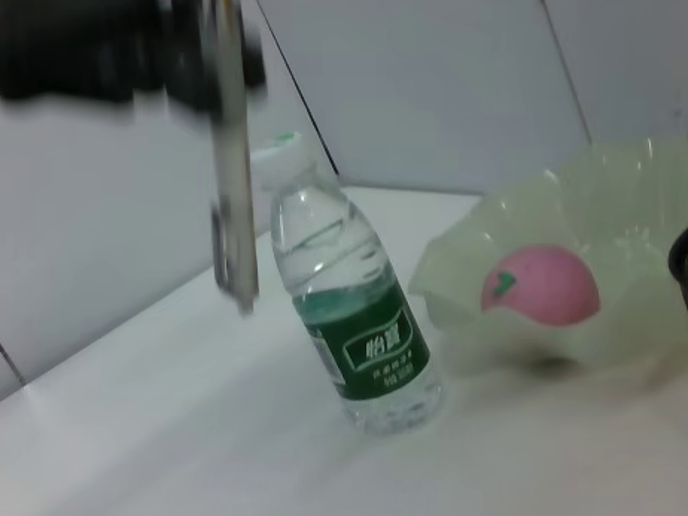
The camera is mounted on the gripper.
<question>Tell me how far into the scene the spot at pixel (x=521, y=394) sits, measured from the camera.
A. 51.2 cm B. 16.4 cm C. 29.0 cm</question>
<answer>A. 51.2 cm</answer>
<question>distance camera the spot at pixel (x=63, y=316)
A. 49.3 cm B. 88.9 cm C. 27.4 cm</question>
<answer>B. 88.9 cm</answer>
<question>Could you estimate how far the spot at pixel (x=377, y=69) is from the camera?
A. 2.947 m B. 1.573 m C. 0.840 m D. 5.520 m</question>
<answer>C. 0.840 m</answer>
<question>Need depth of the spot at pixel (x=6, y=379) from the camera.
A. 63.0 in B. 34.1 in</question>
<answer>B. 34.1 in</answer>
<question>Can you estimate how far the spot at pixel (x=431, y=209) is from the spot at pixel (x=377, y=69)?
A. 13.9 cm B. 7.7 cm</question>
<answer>A. 13.9 cm</answer>
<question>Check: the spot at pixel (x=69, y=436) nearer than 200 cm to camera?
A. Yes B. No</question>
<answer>A. Yes</answer>
